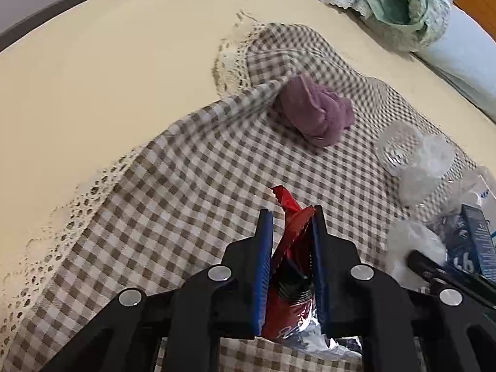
Prompt: 0.1 metres wide hole, the purple cloth pass or not
Response: yes

